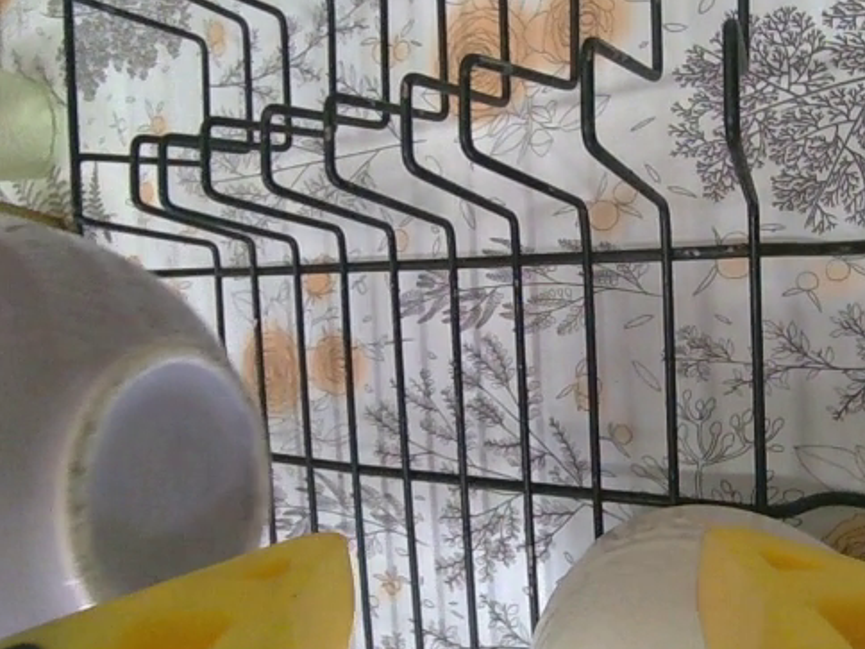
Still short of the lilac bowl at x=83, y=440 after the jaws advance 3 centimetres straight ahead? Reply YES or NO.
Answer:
NO
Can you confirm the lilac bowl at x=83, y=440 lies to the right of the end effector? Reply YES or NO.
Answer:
NO
